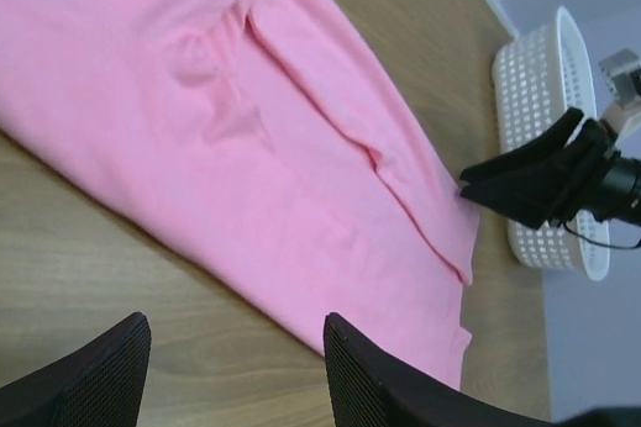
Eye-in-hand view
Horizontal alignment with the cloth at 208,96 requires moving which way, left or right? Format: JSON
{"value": "left"}
